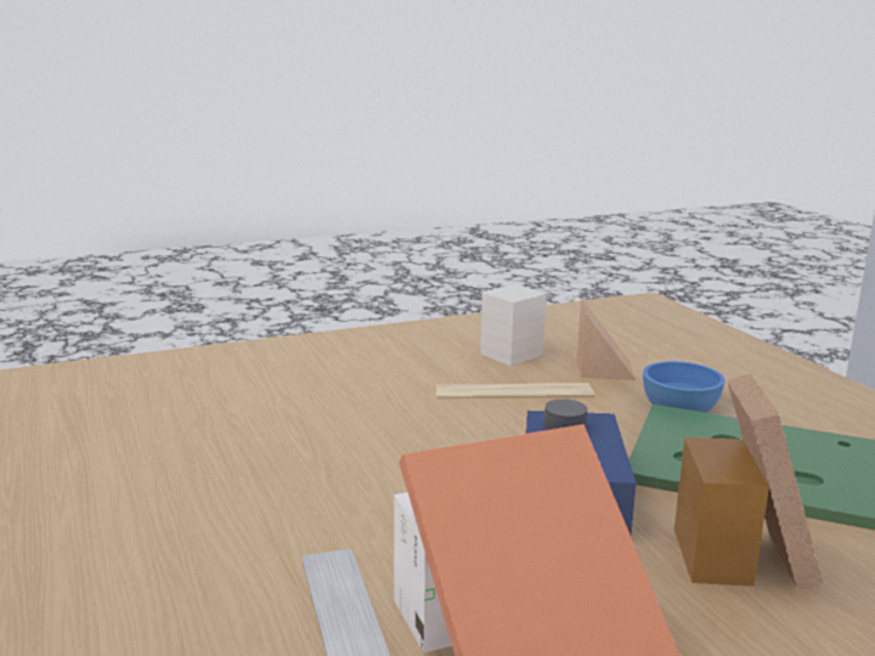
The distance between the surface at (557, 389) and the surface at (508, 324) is 9.7 centimeters.
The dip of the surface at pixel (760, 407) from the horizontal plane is 20°.
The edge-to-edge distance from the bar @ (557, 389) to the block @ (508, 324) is 5.6 centimeters.
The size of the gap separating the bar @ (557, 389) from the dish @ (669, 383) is 4.8 centimeters.
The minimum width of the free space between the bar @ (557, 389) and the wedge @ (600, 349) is 2.2 centimeters.
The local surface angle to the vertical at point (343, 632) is 90°.
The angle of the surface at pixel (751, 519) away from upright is 0°.
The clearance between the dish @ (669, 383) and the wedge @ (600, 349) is 2.8 centimeters.
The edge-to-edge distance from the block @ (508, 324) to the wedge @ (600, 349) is 3.8 centimeters.
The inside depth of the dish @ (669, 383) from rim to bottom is 2.1 centimeters.
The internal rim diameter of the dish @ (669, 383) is 7.1 centimeters.
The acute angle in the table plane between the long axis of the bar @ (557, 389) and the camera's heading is 86°.
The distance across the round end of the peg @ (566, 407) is 3.4 centimeters.
